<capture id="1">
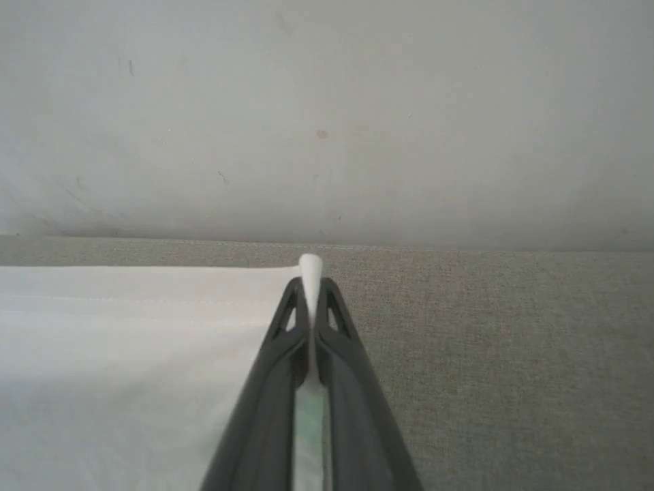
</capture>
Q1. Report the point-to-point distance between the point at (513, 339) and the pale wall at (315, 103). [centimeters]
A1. 21.5 cm.

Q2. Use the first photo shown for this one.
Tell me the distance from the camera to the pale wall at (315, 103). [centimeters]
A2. 26.2 cm.

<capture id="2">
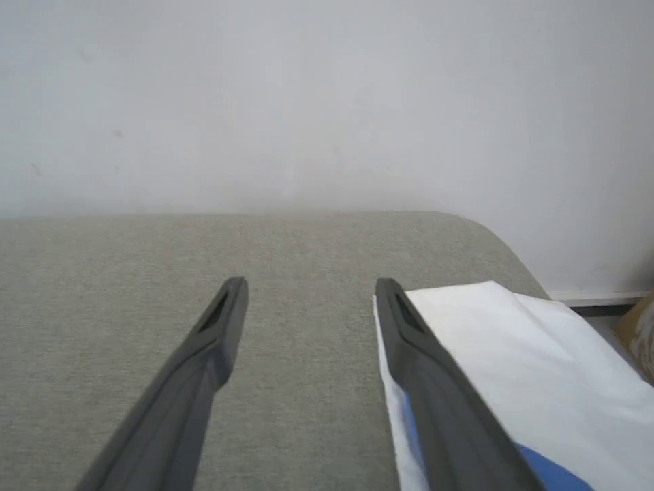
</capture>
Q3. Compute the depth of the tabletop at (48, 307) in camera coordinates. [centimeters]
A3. 23.3 cm.

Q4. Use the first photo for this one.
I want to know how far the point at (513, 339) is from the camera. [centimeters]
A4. 20.7 cm.

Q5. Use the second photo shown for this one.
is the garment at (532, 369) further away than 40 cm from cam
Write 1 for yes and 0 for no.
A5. 0

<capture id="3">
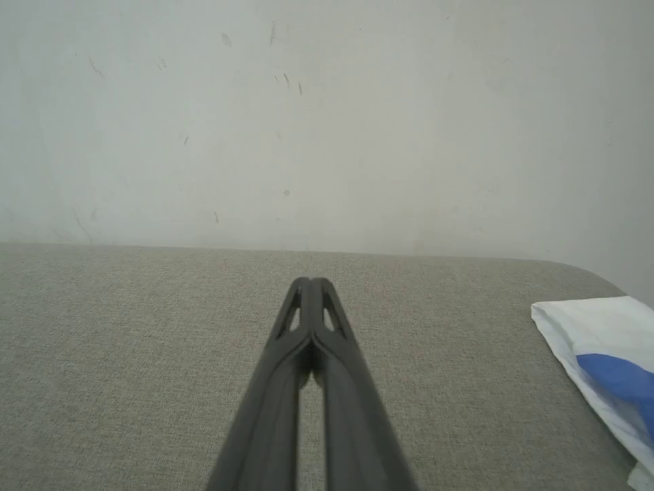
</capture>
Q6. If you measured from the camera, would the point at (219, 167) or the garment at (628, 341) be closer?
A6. The garment at (628, 341).

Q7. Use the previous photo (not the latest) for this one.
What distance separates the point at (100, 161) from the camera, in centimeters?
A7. 41.3 cm.

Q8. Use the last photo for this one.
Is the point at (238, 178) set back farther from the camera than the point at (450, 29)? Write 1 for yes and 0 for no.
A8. 1

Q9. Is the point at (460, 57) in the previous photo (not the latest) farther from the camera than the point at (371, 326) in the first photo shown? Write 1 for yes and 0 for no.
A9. 1

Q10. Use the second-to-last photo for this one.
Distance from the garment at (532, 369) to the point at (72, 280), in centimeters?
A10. 33.3 cm.

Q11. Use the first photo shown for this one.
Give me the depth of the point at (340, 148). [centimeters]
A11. 29.3 cm.

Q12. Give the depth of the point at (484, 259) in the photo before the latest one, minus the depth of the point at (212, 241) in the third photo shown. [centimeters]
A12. -24.8 cm.

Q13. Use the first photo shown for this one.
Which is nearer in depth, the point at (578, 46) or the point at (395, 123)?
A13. The point at (578, 46).

